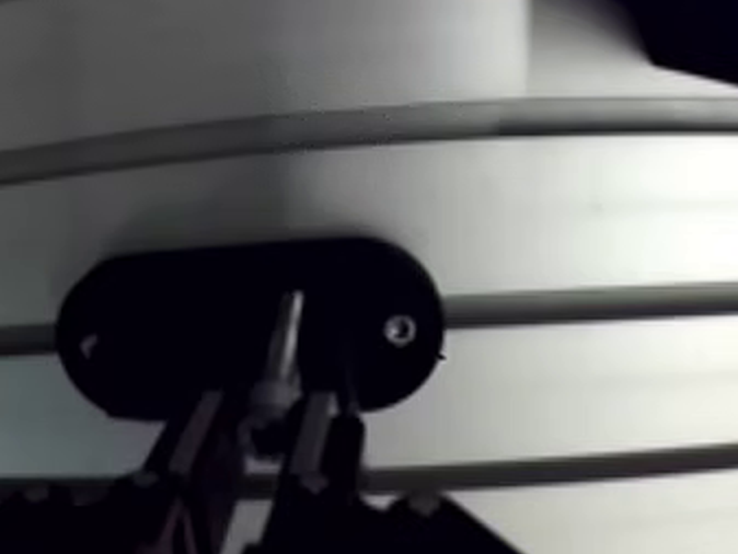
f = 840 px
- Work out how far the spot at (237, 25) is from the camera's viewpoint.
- 0.200 metres
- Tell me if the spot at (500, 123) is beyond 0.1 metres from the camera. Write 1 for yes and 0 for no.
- 1
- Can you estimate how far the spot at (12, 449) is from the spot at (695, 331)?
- 0.205 metres
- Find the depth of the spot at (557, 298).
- 0.223 metres
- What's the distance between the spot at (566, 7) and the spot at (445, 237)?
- 0.066 metres
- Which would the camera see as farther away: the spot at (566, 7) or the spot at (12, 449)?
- The spot at (12, 449)
